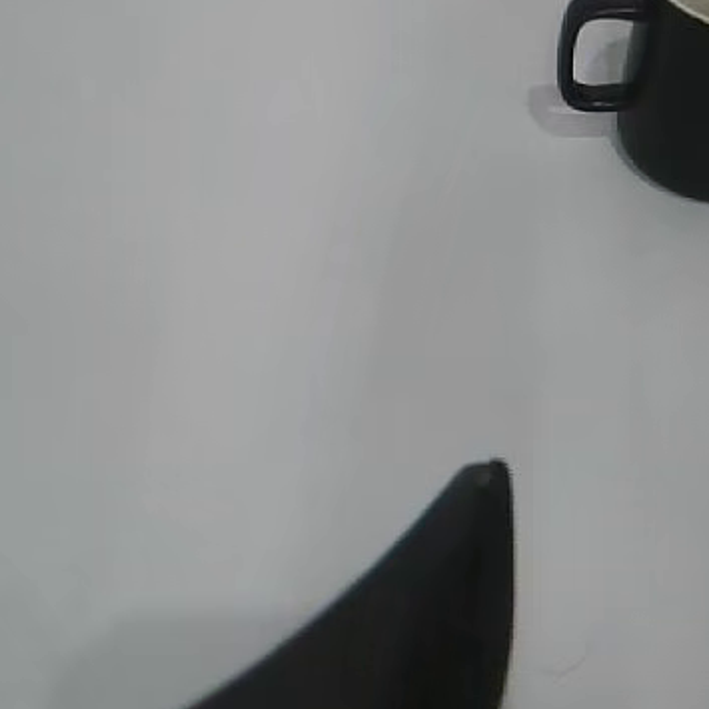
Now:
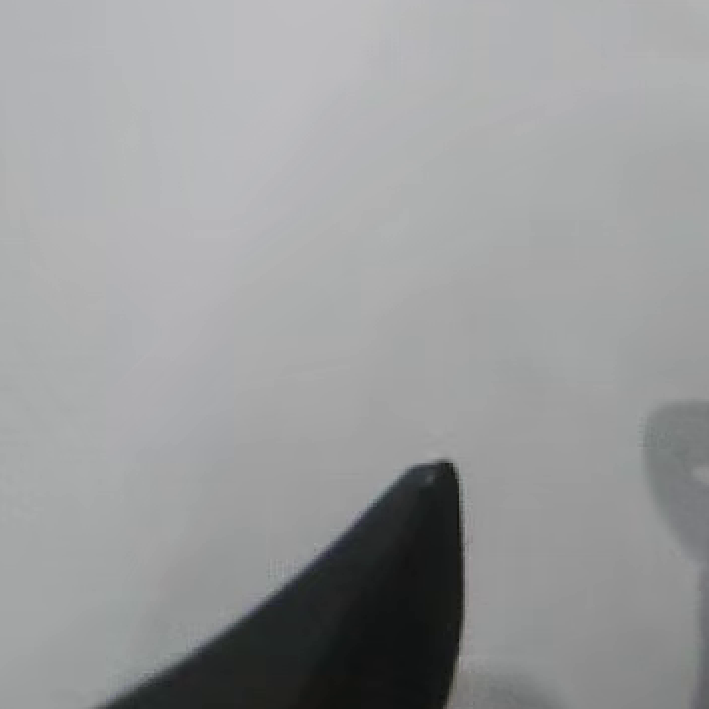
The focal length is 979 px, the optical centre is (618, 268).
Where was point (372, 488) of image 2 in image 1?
[419, 112]
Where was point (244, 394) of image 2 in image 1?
[357, 80]
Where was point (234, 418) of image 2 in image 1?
[356, 88]
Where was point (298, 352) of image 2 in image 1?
[376, 65]
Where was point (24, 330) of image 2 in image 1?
[250, 53]
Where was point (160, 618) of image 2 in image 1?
[349, 148]
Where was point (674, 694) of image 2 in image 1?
[536, 170]
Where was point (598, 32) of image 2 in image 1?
out of view
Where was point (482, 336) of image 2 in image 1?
[455, 61]
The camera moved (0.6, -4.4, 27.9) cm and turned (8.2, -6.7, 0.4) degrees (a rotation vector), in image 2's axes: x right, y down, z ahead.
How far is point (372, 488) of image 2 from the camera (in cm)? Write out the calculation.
Same point in image 1: (419, 112)
Lens distortion: small
Without the rotation = (419, 112) rotated by (-8.2, 6.7, -0.4) degrees = (537, 256)
Shift in y = 256 - 488 = -232 px
Pixels from centre = 256 - 268 = -12 px
Depth = (focal length * move down - pixels from centre * move ahead) / shift = (979 * (-4.4) - (-12) * 27.9) / (-232) = (-4307.6 - (-334.8)) / (-232) = -3972.8 / (-232) = 17.1 cm
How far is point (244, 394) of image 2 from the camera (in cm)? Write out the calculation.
Same point in image 1: (357, 80)
Lens distortion: small
Without the rotation = (357, 80) rotated by (-8.2, 6.7, -0.4) degrees = (479, 227)
Shift in x = 479 - 244 = 235 px
Pixels from centre = 479 - 618 = -139 px
Depth = (focal length * move right - pixels from centre * move ahead) / shift = (979 * 0.6 - (-139) * 27.9) / 235 = (587.4 - (-3878.1)) / 235 = 4465.5 / 235 = 19.0 cm
